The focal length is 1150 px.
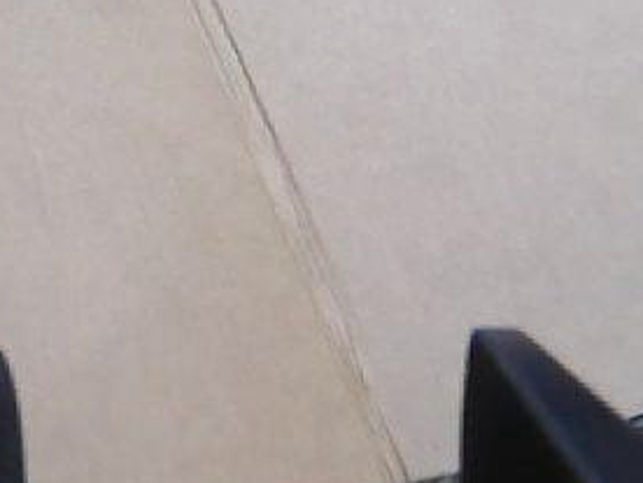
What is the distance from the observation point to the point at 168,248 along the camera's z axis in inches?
11.84

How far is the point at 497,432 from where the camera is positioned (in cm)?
10.9

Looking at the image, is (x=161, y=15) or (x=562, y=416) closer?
(x=562, y=416)

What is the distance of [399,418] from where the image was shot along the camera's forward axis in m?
0.28

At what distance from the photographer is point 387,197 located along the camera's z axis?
31.3cm

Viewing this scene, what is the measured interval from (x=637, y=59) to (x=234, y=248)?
0.438ft

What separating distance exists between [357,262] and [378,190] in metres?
0.02

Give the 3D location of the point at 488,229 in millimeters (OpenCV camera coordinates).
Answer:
(44, -3, 310)

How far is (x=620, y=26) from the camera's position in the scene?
34.9 centimetres

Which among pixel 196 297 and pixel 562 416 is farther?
pixel 196 297

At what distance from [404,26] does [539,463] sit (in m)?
0.26

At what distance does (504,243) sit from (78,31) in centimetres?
13.9

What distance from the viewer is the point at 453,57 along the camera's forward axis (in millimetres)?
340

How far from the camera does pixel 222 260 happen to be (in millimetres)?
300

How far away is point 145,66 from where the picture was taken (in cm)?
33.2

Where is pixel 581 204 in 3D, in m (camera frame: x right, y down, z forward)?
(0.069, -0.010, 0.315)

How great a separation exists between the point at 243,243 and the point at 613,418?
20.7cm

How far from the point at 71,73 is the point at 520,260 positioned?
0.14 meters

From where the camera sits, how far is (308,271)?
0.30 meters

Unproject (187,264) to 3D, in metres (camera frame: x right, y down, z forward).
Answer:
(-0.035, 0.006, 0.299)
